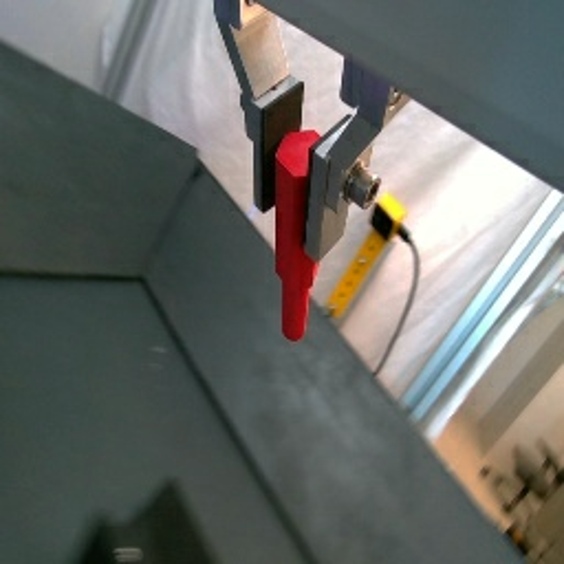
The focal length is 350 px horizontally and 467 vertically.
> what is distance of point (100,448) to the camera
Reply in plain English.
The estimated depth of point (100,448) from the camera is 13.7 in.
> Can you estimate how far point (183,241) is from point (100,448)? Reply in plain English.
Going straight from point (100,448) to point (183,241) covers 12.7 in.
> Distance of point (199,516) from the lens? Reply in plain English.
By my estimate, point (199,516) is 14.6 in from the camera.
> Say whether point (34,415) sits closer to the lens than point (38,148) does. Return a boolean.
true
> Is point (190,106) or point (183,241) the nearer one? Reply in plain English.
Checking point (190,106) against point (183,241), the one with less depth is point (183,241).
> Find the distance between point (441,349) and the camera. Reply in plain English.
The distance between the lens and point (441,349) is 21.4 in.
